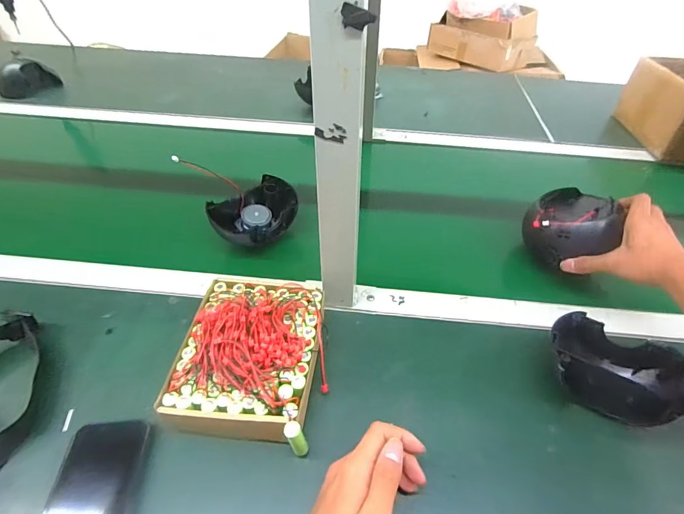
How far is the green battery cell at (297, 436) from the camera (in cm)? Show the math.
Opposite edges: (288, 421), (305, 456)
True size ≈ 3.7 cm
Size in pixels = sqrt((305 - 288)^2 + (456 - 421)^2) = 39 px
Focal length ≈ 390 px
Depth = focal length * true size / size in pixels = 390 * 3.7 / 39 = 37.0 cm
